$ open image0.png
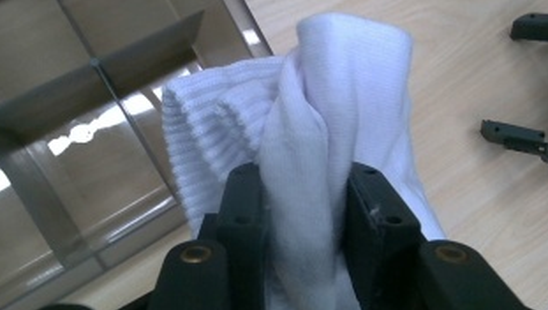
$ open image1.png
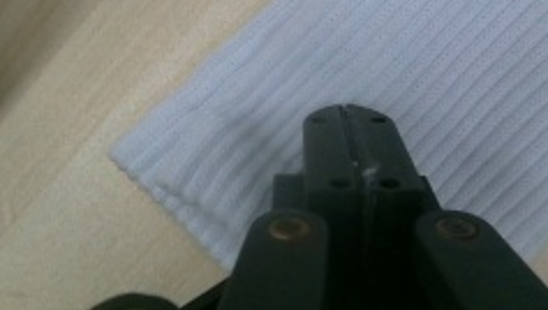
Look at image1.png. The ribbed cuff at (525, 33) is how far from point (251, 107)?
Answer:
~6.3 centimeters
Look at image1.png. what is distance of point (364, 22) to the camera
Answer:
~10.9 centimeters
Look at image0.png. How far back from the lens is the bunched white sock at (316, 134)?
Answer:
~9.1 centimeters
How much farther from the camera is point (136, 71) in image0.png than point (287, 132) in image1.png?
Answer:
11.8 centimeters
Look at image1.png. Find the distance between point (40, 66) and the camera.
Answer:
~11.6 centimeters
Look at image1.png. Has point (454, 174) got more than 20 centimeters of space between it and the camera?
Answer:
nope
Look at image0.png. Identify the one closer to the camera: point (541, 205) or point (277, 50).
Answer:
point (277, 50)
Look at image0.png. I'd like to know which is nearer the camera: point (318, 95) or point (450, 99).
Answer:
point (318, 95)
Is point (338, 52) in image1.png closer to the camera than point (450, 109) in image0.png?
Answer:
yep
